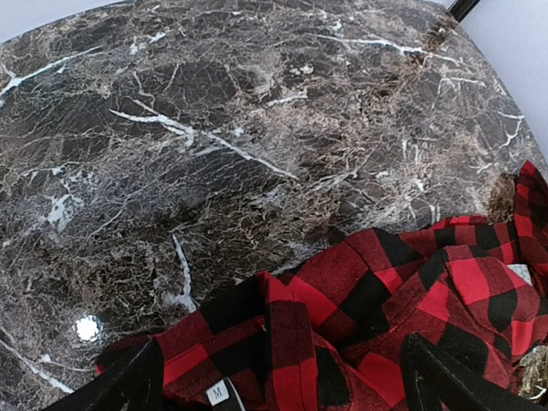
Up or down in my own frame, to aim at the white tag at (217, 393)?
=> Down.
For alignment with the white tag at (217, 393), what lateral step should the arm take?
=> Left by 2.7 centimeters.
In this picture, how far from the camera is the white tag at (217, 393)?
=> 11.9 centimeters.
